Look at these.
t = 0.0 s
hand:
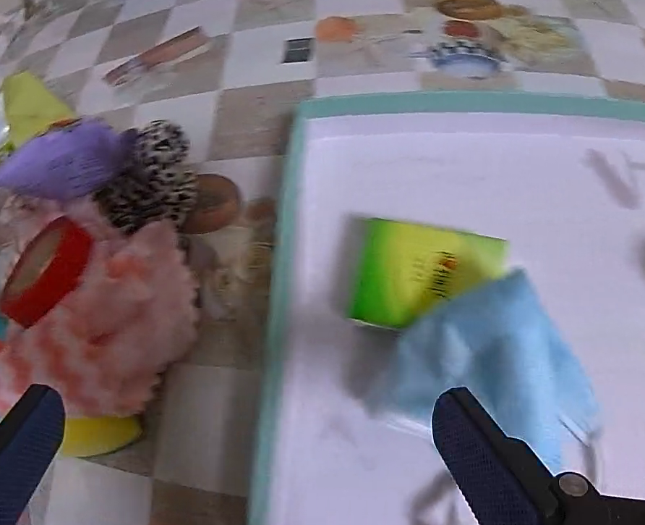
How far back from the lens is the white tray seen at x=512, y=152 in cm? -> It's roughly 22.6 centimetres from the lens.
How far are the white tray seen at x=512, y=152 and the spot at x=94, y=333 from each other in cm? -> About 22.7 centimetres, straight-line.
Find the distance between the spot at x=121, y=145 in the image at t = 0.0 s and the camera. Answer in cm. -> Close to 20.2 centimetres.
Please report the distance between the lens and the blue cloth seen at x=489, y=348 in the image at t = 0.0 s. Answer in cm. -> Somewhere near 14.8 centimetres.
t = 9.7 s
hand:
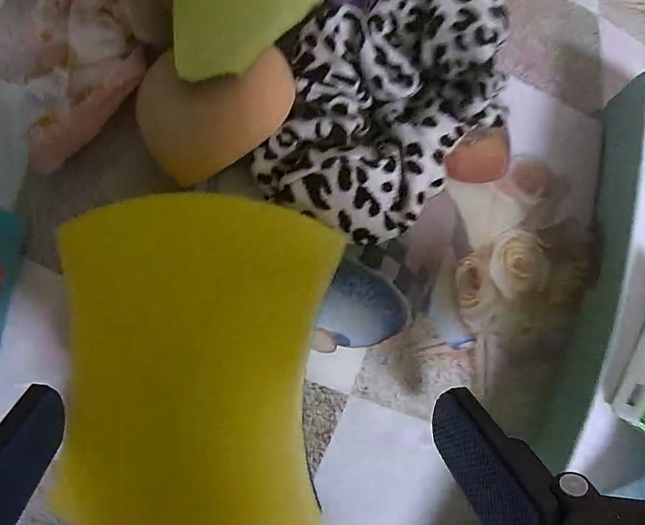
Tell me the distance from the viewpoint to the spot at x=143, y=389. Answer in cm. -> The camera is 9.5 centimetres from the spot at x=143, y=389.
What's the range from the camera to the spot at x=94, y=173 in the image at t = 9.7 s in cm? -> The depth is 13.3 centimetres.
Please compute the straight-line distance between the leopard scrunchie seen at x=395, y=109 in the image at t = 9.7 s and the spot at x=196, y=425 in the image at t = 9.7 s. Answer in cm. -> They're about 9.8 centimetres apart.
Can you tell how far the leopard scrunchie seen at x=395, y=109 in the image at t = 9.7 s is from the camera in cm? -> Estimated at 12.0 centimetres.
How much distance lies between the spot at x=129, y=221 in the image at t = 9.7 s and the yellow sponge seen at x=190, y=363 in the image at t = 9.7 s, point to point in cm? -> It's about 3.8 centimetres.
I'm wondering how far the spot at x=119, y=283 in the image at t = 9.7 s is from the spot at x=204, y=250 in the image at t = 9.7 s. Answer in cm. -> It's about 2.3 centimetres.
